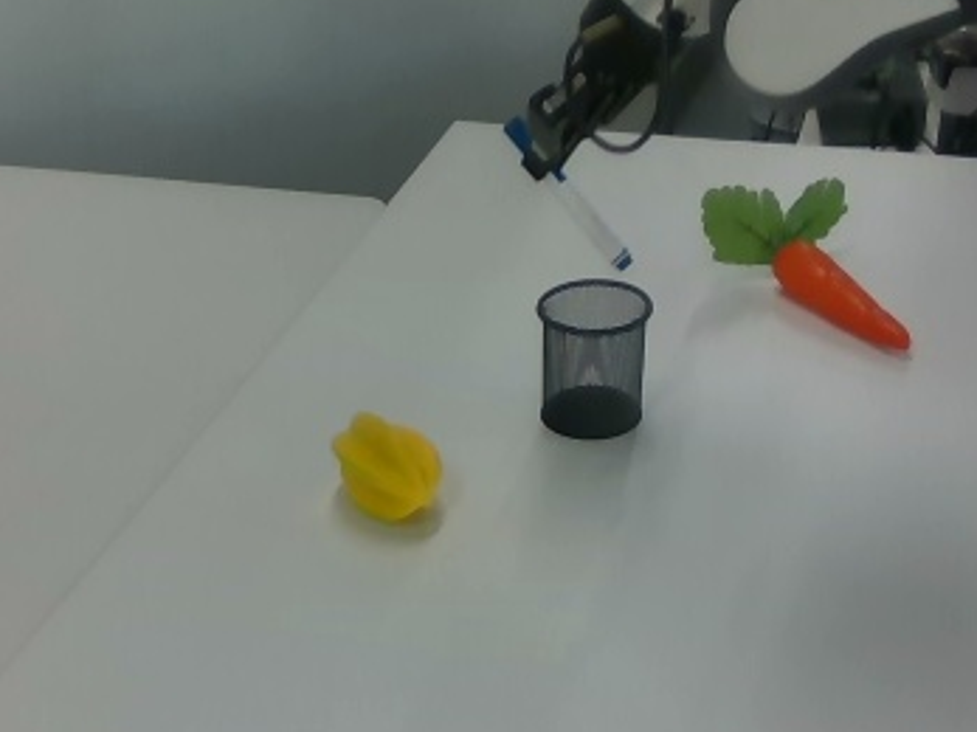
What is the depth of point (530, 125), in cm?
124.2
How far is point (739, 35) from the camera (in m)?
1.015
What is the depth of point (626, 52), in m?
1.169
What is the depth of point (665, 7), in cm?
112.5
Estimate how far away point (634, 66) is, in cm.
117.6
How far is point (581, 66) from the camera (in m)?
1.195
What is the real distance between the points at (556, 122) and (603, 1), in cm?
8.6
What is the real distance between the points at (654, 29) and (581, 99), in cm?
7.5
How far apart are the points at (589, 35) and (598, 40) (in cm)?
0.9
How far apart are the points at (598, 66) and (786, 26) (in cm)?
21.2
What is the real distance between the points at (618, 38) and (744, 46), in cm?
16.7
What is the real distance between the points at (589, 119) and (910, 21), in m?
0.303
